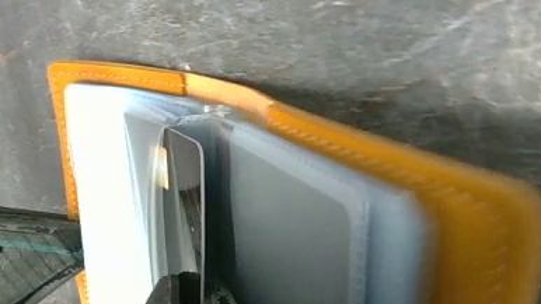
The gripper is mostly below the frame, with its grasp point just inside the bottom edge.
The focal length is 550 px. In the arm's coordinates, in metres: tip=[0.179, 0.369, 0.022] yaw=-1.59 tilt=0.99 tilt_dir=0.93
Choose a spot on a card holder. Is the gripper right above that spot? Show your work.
Card holder: at (489, 216)
Spot straight below the gripper: (226, 277)
Gap right in the picture ≈ 0.076 m
Gap up in the picture ≈ 0.045 m
Picture right, in the arm's axes = (cos(yaw), sin(yaw)) = (cos(-1.59), sin(-1.59)) = (-0.019, -1.000)
Picture up, in the arm's axes = (-sin(yaw), cos(yaw)) = (1.000, -0.019)
Move = gap right × picture right + gap up × picture up = 0.076 × (-0.019, -1.000) + 0.045 × (1.000, -0.019) = (0.044, -0.077) m
New position = tip + move = (0.179, 0.369) + (0.044, -0.077) = (0.223, 0.292) m
Distance to move = √(0.044² + (-0.077)²) = 0.089 m
Lined up (within 0.02 m)? 0.089 ≥ 0.02, so no
